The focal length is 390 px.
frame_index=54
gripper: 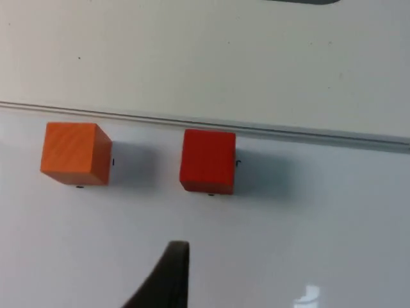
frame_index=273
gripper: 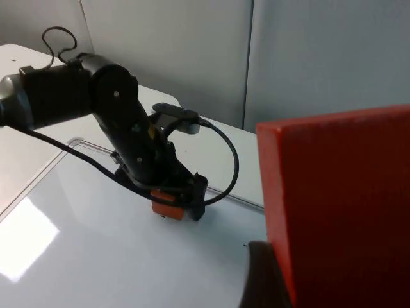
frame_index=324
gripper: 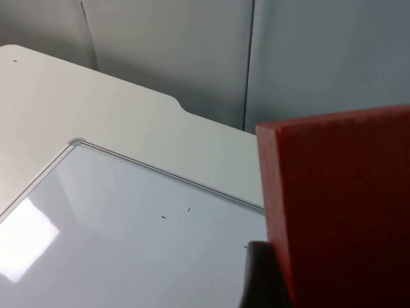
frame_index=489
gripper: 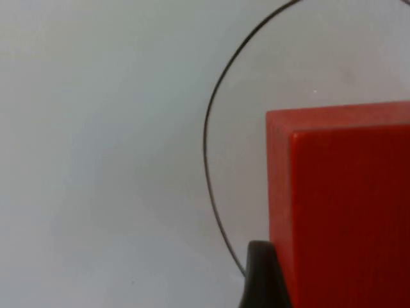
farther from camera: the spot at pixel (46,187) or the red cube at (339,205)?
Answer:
The spot at pixel (46,187).
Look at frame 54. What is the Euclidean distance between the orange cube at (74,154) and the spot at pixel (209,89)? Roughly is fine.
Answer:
Approx. 162 mm.
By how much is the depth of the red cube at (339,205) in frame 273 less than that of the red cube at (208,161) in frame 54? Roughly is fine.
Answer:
259 mm.
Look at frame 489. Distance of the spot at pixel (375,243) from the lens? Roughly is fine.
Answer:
Approx. 82 mm.
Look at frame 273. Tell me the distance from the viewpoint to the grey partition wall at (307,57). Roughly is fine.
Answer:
Approx. 652 mm.
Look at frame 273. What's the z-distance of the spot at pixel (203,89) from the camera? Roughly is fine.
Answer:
Approx. 823 mm.
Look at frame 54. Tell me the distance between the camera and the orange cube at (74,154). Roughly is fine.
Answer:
Approx. 364 mm.
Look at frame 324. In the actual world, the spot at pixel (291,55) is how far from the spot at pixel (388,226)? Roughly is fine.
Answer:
Approx. 614 mm.
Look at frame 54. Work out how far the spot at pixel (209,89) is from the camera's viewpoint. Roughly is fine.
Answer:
Approx. 432 mm.
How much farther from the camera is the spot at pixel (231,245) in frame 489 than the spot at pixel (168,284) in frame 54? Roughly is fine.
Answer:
41 mm.
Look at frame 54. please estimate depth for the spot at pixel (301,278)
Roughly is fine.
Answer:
Approx. 366 mm.
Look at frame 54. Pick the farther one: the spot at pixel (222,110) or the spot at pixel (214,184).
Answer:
The spot at pixel (222,110).
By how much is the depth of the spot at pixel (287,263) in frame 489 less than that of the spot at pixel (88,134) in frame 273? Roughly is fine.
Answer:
664 mm.
